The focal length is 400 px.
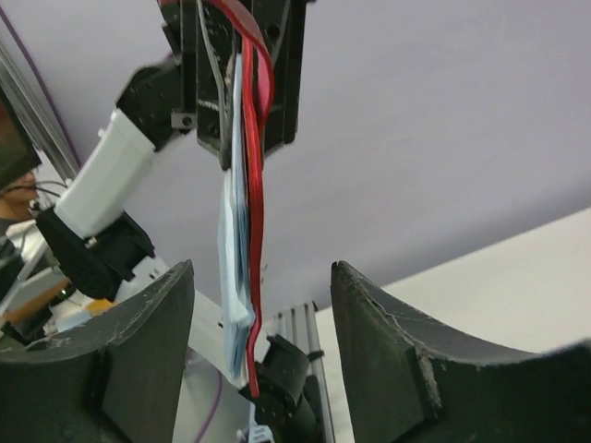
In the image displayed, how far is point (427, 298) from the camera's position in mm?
706

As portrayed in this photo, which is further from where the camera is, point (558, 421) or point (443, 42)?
point (443, 42)

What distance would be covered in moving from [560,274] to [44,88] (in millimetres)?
899

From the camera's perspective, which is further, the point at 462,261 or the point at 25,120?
the point at 462,261

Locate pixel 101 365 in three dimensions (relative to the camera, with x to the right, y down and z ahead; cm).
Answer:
(-3.2, 2.4, 6.3)

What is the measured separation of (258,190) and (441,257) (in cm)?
72.2

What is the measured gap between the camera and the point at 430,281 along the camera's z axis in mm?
743

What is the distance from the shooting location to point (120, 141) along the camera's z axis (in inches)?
14.48

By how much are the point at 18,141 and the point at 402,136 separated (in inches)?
24.22

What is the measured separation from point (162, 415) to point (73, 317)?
3.417ft

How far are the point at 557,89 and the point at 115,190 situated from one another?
2.360 feet

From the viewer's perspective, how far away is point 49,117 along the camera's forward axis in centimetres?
67.0

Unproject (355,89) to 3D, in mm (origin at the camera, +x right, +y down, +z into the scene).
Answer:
(102, -226, 690)

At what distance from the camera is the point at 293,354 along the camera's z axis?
1.687ft

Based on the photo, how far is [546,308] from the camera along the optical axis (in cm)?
58.5

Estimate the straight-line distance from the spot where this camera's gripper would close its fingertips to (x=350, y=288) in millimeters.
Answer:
42

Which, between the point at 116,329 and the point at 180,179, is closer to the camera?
the point at 116,329

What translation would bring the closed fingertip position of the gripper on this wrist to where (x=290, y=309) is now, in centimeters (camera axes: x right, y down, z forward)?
(0.1, 16.9, 69.3)

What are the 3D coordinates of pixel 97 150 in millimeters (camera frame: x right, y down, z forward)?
(-198, -71, 385)

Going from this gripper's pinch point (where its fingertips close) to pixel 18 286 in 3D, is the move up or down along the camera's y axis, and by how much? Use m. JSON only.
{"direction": "down", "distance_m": 0.072}

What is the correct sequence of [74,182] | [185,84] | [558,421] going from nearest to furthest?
[558,421] → [185,84] → [74,182]

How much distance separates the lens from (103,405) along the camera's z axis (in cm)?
6.4

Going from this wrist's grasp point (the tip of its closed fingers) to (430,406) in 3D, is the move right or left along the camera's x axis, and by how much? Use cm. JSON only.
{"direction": "right", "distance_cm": 3.3}

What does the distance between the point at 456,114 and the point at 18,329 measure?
1.539 metres

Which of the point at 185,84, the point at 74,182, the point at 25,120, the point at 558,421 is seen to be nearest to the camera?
the point at 558,421

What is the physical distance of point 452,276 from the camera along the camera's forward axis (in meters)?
0.730

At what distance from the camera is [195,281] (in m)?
0.816
